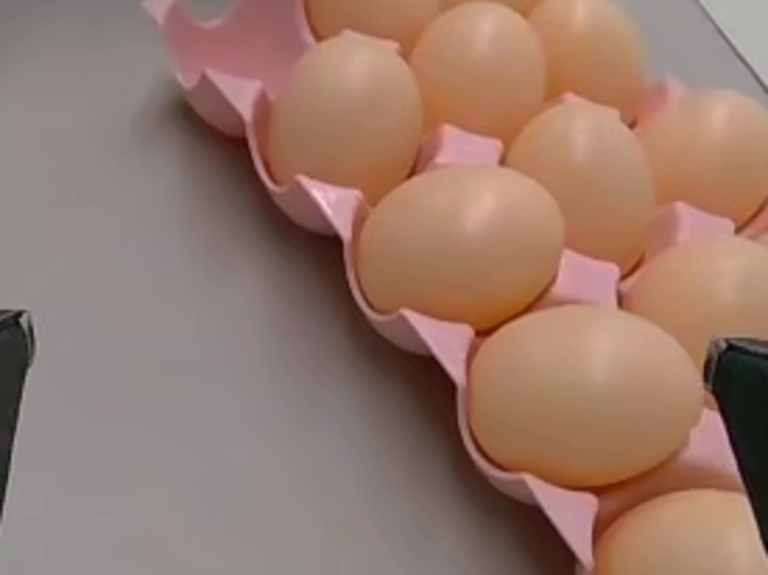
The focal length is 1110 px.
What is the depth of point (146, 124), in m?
0.320
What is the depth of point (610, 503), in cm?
23.8
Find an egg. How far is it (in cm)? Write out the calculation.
Pixel: (582, 392)
Edge pixels: (583, 305), (583, 487)
Apparent size = 487 - 305 = 182 px
Actual size ≈ 3.9 cm
Depth = focal length × actual size / apparent size = 1110 × 3.9 / 182 = 23.8 cm
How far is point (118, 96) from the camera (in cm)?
32.6
